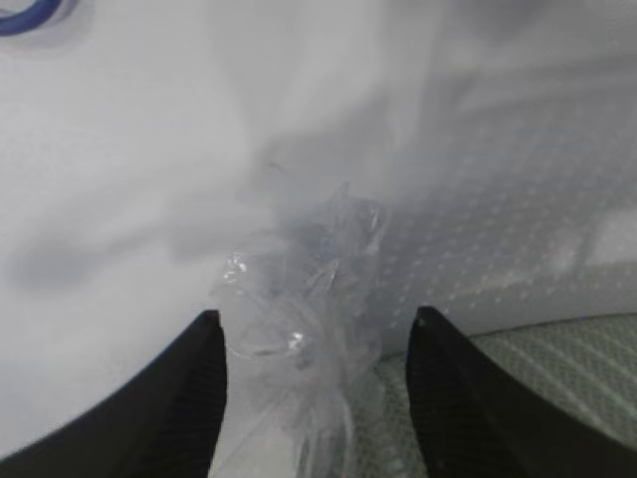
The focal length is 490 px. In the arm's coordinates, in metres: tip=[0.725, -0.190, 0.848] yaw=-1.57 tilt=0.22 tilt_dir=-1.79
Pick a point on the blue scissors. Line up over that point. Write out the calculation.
Blue scissors: pixel (21, 22)
Spot straight below the gripper: (283, 236)
Offset right in the picture ≈ -0.063 m
Offset up in the picture ≈ 0.065 m
Picture right, in the arm's axes = (cos(yaw), sin(yaw)) = (cos(-1.57), sin(-1.57)) = (0.001, -1.000)
Picture up, in the arm's axes = (-sin(yaw), cos(yaw)) = (1.000, 0.001)
Move = offset right * picture right + offset up * picture up = -0.063 * (0.001, -1.000) + 0.065 * (1.000, 0.001) = (0.065, 0.063) m
Target = tip + move = (0.725, -0.190) + (0.065, 0.063) = (0.790, -0.127) m
Length of the move = sqrt(0.065^2 + 0.063^2) = 0.091 m
Lined up already (within 0.02 m)? 0.091 >= 0.02, so no
